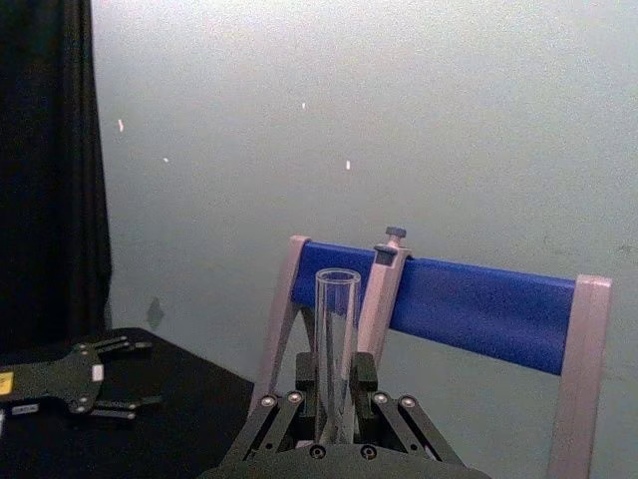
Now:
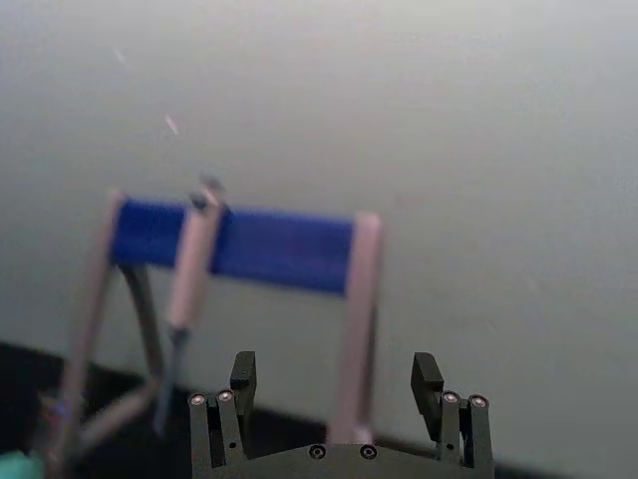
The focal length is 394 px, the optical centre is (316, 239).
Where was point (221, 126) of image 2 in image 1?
[399, 164]
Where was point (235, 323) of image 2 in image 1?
[407, 371]
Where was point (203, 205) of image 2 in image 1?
[386, 251]
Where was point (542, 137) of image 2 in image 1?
out of view
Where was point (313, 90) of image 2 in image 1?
[505, 120]
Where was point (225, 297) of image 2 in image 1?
[397, 342]
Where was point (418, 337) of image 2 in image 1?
out of view
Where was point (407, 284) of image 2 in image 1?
out of view
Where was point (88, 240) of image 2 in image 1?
[269, 273]
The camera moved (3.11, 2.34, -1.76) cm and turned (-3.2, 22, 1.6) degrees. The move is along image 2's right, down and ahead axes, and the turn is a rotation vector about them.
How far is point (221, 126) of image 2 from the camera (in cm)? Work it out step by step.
Match in image 1: (399, 164)
Lens distortion: small
With the camera's turn undone = (399, 164) rotated by (3.2, -22, -1.6) degrees = (243, 141)
Shift in x = 243 - 221 = 22 px
Pixels from centre = 243 - 316 = -73 px
Depth = (focal length * move right - pixels from centre * move ahead) / shift = (394 * 3.11 - (-73) * (-1.76)) / 22 = (1225.34 - 128.48) / 22 = 1096.86 / 22 = 49.9 cm
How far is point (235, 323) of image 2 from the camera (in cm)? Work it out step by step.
Match in image 1: (407, 371)
Lens distortion: small
With the camera's turn undone = (407, 371) rotated by (3.2, -22, -1.6) degrees = (257, 345)
Shift in x = 257 - 235 = 22 px
Pixels from centre = 257 - 316 = -59 px
Depth = (focal length * move right - pixels from centre * move ahead) / shift = (394 * 3.11 - (-59) * (-1.76)) / 22 = (1225.34 - 103.84) / 22 = 1121.5 / 22 = 51.0 cm
